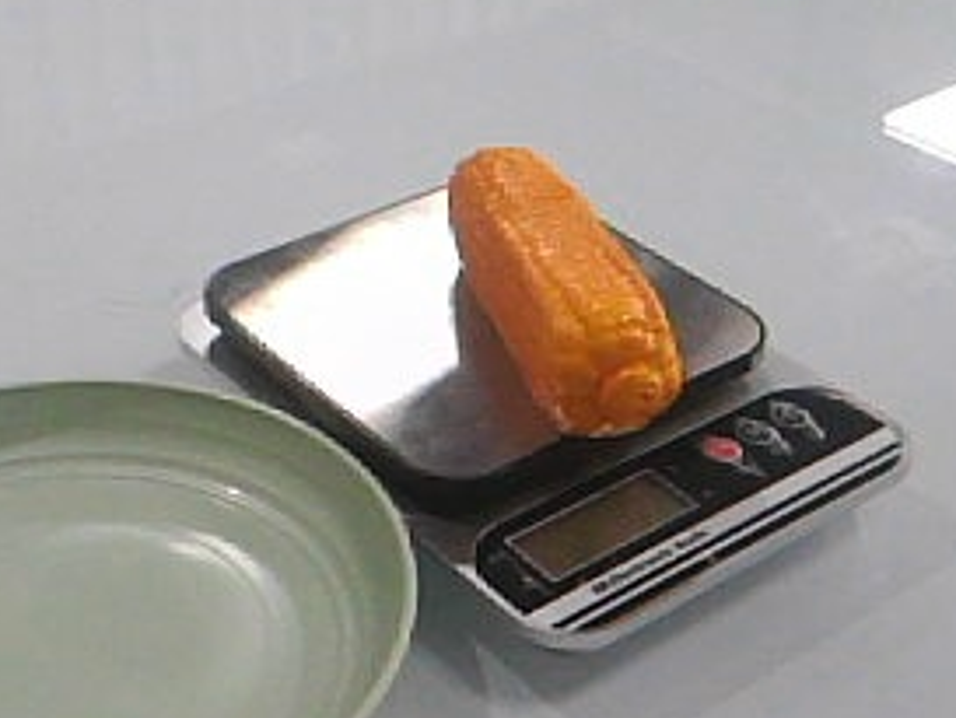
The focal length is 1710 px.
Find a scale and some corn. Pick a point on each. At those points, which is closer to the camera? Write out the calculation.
Scale: pixel (344, 323), depth ≈ 53.3 cm
Corn: pixel (579, 320), depth ≈ 46.6 cm
Comparison: 46.6 < 53.3
Closer to the camera: corn
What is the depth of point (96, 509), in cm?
50.7
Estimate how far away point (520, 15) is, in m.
0.820
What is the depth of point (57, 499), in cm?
51.0
